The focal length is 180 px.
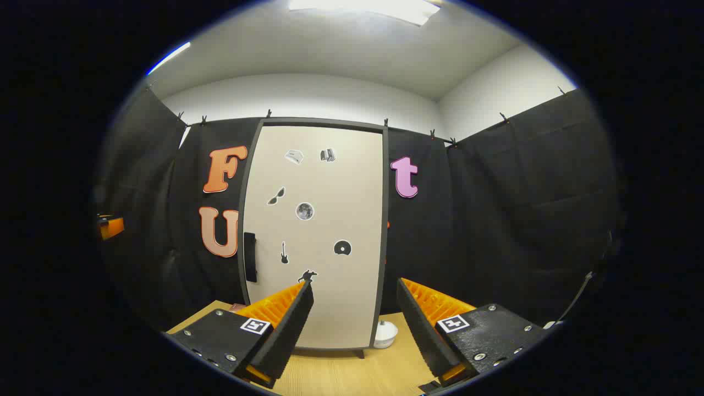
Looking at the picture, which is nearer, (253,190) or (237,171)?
(253,190)

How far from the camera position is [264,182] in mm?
426

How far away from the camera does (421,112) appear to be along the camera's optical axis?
1771 millimetres

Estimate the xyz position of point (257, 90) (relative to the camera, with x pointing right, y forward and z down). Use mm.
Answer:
(-1024, 1291, -1346)

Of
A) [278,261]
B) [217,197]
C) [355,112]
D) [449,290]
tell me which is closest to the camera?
[278,261]

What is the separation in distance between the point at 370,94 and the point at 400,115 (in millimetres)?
447

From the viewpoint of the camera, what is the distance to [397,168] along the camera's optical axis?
1091 millimetres

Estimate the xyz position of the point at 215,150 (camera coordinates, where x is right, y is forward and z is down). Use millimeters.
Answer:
(-903, 839, -379)

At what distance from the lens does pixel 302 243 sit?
424 millimetres

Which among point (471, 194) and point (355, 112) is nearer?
point (471, 194)

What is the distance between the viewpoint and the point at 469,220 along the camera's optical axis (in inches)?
39.37

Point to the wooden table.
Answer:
(352,373)

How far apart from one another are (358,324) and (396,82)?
8.640ft

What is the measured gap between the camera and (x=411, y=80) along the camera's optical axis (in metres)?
1.65

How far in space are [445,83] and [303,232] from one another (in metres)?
2.50

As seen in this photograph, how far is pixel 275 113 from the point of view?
135.0 cm

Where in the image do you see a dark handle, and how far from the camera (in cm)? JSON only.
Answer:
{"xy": [249, 257], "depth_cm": 39.3}

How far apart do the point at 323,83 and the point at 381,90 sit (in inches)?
27.73

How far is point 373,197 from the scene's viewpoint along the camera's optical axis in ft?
1.55

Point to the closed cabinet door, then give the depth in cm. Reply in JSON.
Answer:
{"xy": [316, 231], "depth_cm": 43.4}
